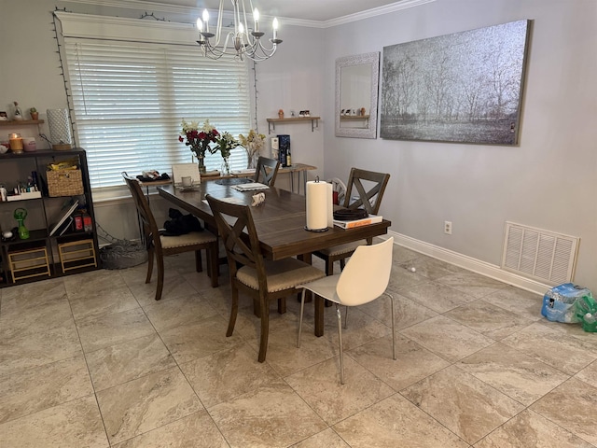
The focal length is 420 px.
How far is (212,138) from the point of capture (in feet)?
13.4

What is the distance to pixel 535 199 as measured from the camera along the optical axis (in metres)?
3.15

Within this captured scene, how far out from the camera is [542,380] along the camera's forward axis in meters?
2.21

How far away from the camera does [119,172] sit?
4.21 metres

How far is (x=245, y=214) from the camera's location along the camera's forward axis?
2.15 meters

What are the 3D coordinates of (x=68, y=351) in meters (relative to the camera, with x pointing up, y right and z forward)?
(-0.78, -1.41, 2.56)

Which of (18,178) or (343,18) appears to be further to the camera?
(343,18)

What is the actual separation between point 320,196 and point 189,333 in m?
1.27

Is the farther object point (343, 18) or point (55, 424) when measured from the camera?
point (343, 18)

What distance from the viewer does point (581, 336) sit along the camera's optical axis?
8.64 ft

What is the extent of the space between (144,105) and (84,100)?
54cm

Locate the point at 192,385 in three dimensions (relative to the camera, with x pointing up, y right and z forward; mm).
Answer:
(-855, -562, 2215)

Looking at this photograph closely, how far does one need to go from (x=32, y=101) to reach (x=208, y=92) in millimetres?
1639

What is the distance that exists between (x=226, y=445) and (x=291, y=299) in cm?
148

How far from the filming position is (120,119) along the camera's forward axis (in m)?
4.10

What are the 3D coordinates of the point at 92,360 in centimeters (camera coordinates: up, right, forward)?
(-80, -121, 246)

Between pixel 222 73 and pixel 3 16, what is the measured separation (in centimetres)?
195

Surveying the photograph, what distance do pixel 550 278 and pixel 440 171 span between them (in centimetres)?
130

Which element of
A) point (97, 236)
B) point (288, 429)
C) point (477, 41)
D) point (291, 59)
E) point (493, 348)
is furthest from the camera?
point (291, 59)

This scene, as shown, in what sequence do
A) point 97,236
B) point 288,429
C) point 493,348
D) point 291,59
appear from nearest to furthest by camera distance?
1. point 288,429
2. point 493,348
3. point 97,236
4. point 291,59

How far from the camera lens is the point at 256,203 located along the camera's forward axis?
308 cm

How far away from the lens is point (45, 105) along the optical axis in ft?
12.2
